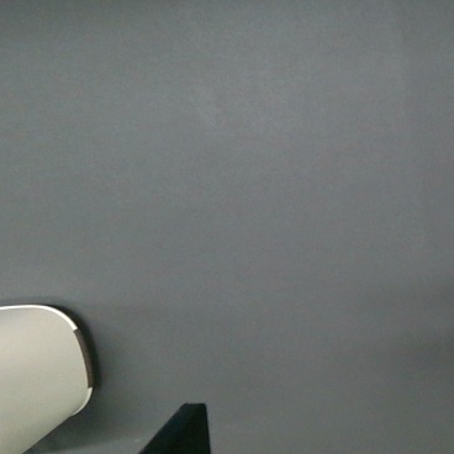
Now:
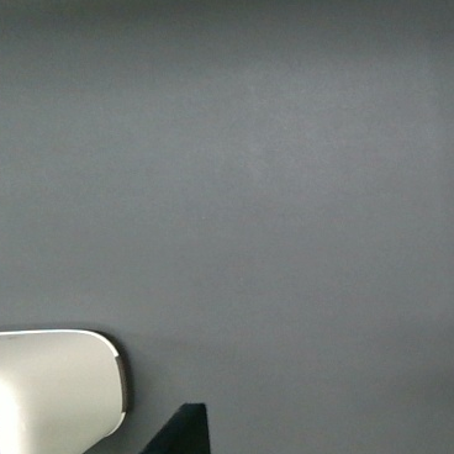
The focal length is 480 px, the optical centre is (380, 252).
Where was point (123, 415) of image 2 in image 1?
[90, 390]
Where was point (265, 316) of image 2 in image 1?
[233, 274]
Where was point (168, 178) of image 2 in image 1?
[110, 131]
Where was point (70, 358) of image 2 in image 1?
[21, 334]
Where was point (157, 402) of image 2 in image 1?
[125, 374]
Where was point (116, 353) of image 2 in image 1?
[75, 326]
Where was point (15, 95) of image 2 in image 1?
out of view
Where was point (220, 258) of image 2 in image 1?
[177, 215]
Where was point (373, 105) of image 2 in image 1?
[329, 35]
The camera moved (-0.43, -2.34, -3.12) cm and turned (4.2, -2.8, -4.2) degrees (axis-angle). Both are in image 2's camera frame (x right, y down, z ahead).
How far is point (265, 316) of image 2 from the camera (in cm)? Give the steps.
Same point in image 1: (233, 274)
Lens distortion: small
Corrected for the turn = (233, 274) rotated by (-4.2, 2.8, 4.2) degrees = (255, 299)
Parallax in y = 299 − 316 = -17 px
Pixels from centre = 299 − 252 = 47 px
Depth = (focal length × move down − pixels from centre × move ahead) / parallax = (480 × (-2.34) − 47 × (-3.12)) / (-17) = (-1123.2 − (-146.64)) / (-17) = -976.56 / (-17) = 57.4 cm
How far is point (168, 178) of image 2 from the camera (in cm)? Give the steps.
Same point in image 1: (110, 131)
Lens distortion: small
Corrected for the turn = (110, 131) rotated by (-4.2, 2.8, 4.2) degrees = (152, 153)
Parallax in y = 153 − 178 = -25 px
Pixels from centre = 153 − 252 = -99 px
Depth = (focal length × move down − pixels from centre × move ahead) / parallax = (480 × (-2.34) − (-99) × (-3.12)) / (-25) = (-1123.2 − 308.88) / (-25) = -1432.08 / (-25) = 57.3 cm
